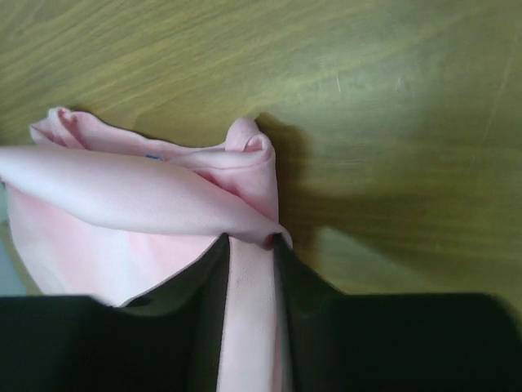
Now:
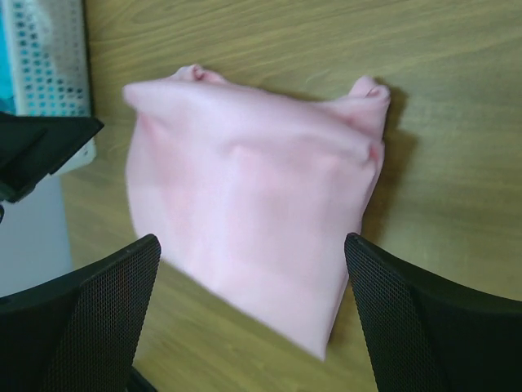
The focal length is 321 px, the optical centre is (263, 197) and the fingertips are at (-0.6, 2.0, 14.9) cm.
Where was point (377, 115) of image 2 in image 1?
[263, 178]
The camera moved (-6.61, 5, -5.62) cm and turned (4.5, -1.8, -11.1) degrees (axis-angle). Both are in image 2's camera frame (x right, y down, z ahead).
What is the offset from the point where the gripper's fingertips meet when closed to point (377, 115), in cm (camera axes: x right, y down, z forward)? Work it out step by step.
Match in image 1: (263, 178)
Lens distortion: small
Corrected for the turn = (263, 178) rotated by (-4.5, 1.8, 11.1) degrees = (274, 204)
Disparity in x = 274 − 377 = -103 px
Pixels from centre = 274 − 263 = 11 px
Depth = (focal length × move right − pixels from centre × move ahead) / disparity = (321 × (-6.61) − 11 × (-5.62)) / (-103) = (-2121.81 − (-61.82)) / (-103) = -2059.99 / (-103) = 20.0 cm
Right of the camera = (x − centre x) × depth / focal length = (377 − 263) × 20.0 / 321 = 7.1 cm
Down from the camera = (y − centre y) × depth / focal length = (115 − 197) × 20.0 / 321 = -5.1 cm
Offset = (right, down, depth) − fingertips = (7.1, -5.1, 20.0) − (-0.6, 2.0, 14.9) = (7.7, -7.1, 5.1) cm
Is that point where the fingertips would close? no
